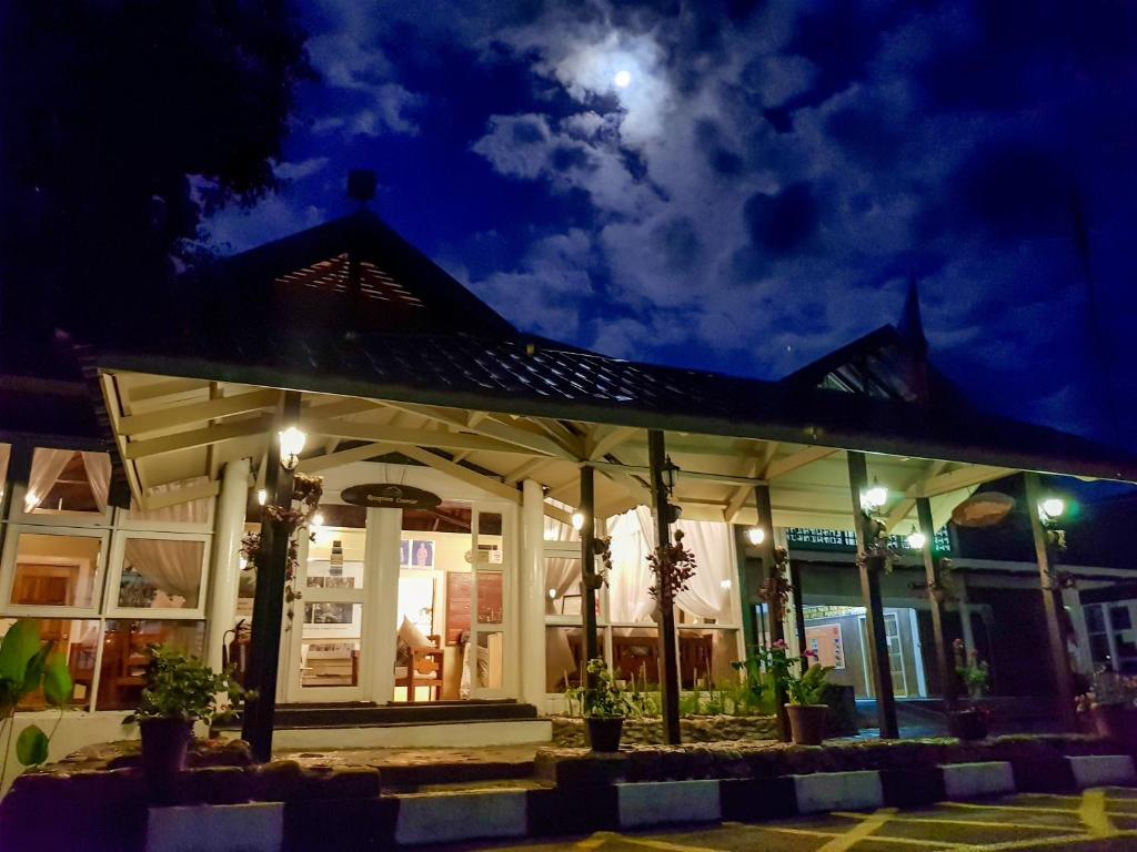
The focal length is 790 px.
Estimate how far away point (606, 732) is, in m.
6.16
